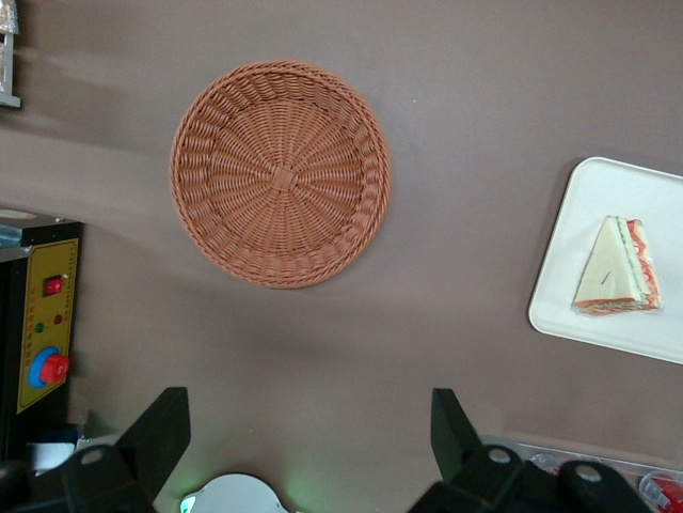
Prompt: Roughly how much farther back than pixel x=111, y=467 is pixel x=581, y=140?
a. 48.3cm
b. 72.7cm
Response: a

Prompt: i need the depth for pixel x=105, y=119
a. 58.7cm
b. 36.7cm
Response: a

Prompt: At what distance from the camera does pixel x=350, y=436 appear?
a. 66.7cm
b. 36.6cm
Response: a

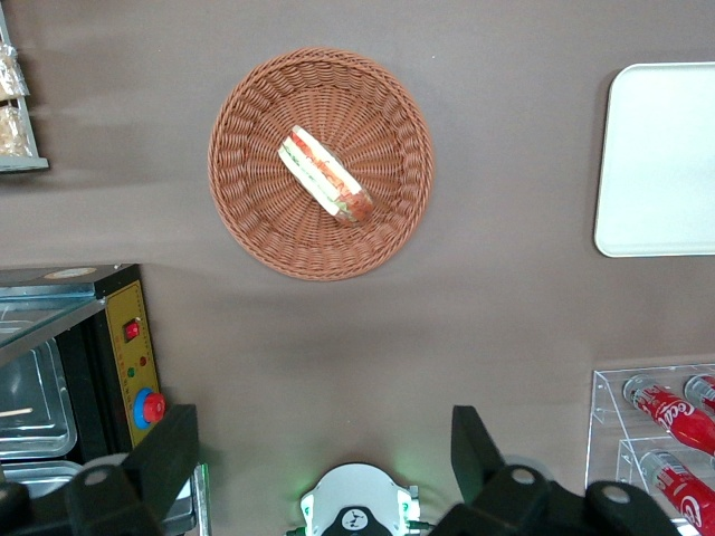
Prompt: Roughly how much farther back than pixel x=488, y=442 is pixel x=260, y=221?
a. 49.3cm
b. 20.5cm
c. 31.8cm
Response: a

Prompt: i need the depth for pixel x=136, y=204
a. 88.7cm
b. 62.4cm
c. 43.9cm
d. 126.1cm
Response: b

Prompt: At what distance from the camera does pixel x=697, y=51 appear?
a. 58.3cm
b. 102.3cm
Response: a

